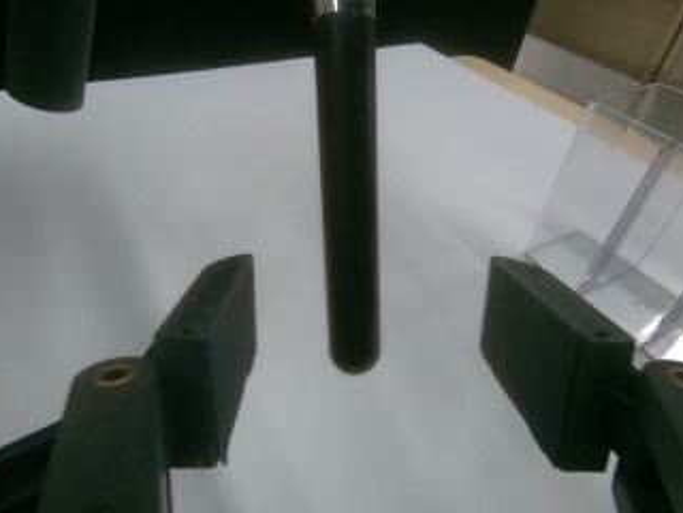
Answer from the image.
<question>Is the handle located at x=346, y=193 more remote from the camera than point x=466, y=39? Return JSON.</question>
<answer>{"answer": false}</answer>
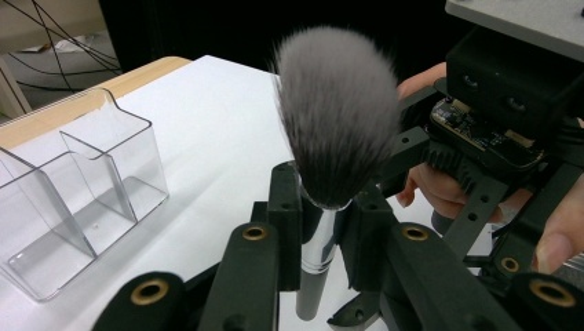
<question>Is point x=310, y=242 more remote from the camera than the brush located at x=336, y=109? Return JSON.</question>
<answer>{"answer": true}</answer>
